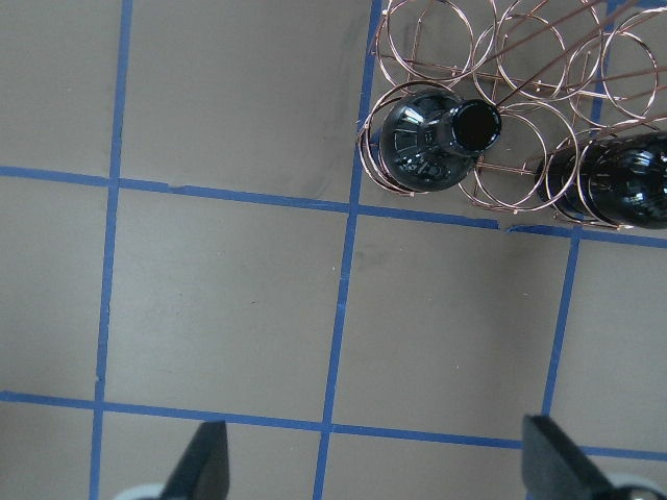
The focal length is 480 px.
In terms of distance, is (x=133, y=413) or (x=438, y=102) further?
(x=133, y=413)

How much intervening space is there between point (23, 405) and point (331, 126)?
442 millimetres

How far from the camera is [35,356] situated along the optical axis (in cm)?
50.7

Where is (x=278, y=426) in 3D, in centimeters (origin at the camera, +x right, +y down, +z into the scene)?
(-6.6, 19.5, 52.3)

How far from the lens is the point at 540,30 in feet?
1.569

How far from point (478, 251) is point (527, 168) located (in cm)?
9.9

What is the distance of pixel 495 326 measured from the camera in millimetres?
516

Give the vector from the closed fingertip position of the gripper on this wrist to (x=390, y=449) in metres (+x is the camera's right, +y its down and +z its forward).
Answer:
(0.045, 0.163, 0.370)

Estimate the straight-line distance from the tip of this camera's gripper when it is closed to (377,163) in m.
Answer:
0.269

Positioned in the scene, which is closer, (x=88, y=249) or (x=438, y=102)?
(x=438, y=102)

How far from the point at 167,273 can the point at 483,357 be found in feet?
1.138

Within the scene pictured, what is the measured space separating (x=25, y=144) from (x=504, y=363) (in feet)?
1.792

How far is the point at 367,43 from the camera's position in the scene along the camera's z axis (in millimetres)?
479

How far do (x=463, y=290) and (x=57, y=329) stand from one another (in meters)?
0.429

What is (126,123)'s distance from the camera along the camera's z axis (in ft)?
1.579

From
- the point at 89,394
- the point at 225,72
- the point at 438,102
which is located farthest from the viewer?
the point at 89,394

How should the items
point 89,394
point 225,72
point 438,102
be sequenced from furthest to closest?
1. point 89,394
2. point 225,72
3. point 438,102

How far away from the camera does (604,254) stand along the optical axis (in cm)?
51.0

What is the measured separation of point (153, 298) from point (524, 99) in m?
0.434

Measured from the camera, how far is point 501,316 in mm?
515

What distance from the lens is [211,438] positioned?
131mm

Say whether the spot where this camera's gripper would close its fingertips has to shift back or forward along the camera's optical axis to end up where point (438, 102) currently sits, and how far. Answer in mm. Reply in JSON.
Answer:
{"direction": "forward", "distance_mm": 162}

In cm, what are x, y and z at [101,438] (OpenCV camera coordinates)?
(-25.8, 20.7, 51.9)

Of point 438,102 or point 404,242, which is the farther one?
point 404,242

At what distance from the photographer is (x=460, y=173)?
332 millimetres

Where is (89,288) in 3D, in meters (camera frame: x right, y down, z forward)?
(-0.260, 0.043, 0.500)

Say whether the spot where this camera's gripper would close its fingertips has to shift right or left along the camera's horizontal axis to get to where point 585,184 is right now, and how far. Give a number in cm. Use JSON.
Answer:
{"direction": "right", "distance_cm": 18.6}
